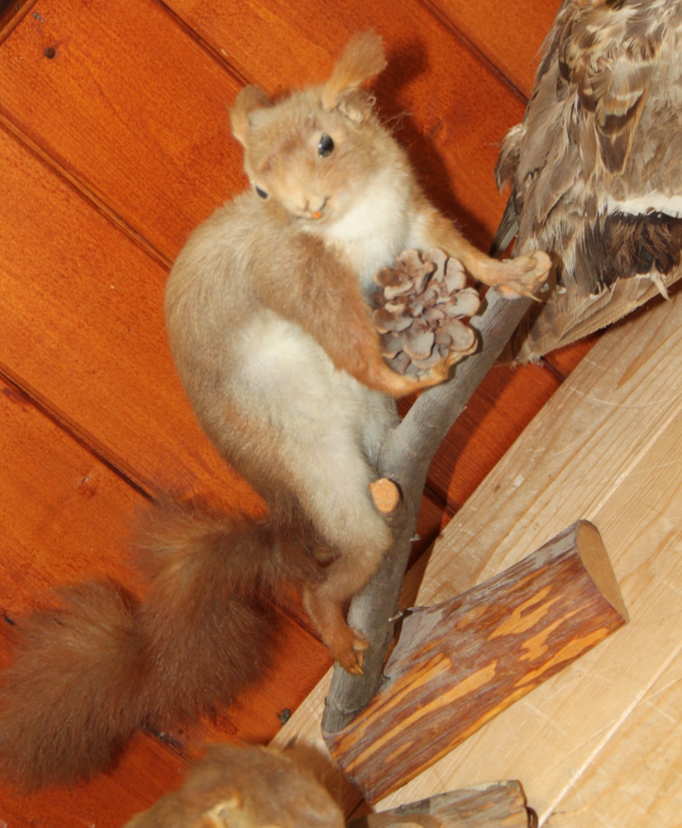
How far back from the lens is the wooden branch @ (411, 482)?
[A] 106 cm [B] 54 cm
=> B
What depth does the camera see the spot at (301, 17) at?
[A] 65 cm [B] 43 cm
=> A
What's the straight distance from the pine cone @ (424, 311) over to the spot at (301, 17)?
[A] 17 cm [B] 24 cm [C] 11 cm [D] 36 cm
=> B
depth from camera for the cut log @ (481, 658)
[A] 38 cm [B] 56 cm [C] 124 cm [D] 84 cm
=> B
